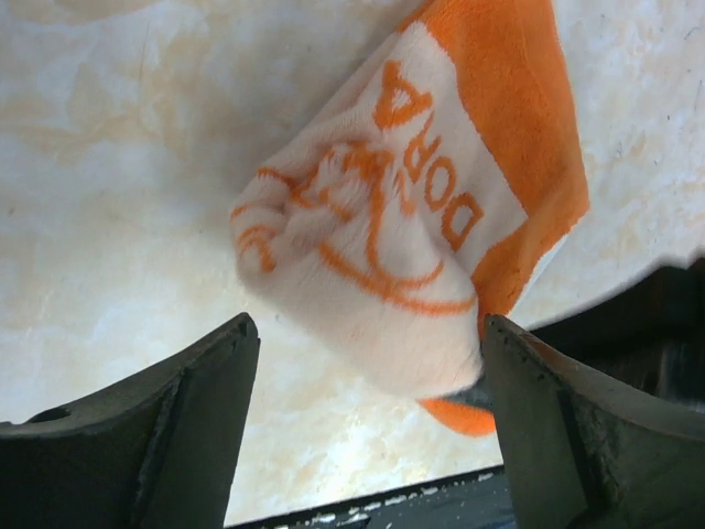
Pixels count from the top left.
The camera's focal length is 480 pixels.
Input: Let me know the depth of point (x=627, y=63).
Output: Approximately 304 mm.
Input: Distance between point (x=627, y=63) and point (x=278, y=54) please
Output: Approximately 244 mm.
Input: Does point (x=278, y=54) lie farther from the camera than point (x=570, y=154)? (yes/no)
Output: No.
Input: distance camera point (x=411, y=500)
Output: Approximately 345 mm.
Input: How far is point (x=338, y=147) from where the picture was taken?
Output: Approximately 183 mm.
